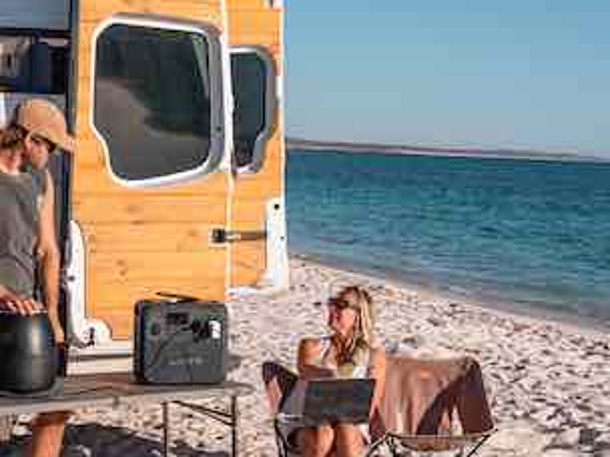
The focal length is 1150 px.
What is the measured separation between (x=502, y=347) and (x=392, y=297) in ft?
15.2

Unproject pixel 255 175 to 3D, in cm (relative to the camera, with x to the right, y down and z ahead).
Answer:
(-36, -39, 840)

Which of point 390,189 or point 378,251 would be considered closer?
point 378,251

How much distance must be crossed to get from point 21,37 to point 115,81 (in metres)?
0.54

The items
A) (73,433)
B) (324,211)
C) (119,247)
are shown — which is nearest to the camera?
(119,247)

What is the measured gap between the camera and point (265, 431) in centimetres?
772

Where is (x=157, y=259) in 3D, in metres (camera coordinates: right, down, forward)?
(-0.79, 0.17, 6.21)

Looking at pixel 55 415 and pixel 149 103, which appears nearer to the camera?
pixel 55 415

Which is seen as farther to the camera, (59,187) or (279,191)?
(279,191)

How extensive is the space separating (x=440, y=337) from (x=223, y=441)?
5.16 m

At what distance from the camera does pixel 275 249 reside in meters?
7.50

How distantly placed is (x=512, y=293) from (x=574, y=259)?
25.5ft

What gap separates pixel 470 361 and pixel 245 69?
12.0ft

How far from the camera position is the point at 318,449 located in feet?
18.2

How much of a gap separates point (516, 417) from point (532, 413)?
0.67ft

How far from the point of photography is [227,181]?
639 cm

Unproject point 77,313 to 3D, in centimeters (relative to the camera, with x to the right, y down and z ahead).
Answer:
(-119, 45, 602)

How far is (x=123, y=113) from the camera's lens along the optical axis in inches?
246

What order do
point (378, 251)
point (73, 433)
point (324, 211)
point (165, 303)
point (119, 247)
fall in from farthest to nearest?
point (324, 211) > point (378, 251) > point (73, 433) > point (119, 247) > point (165, 303)

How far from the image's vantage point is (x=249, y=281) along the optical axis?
7.64m

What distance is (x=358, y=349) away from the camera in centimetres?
556

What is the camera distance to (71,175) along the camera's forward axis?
602cm

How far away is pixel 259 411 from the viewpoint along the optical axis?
838 cm
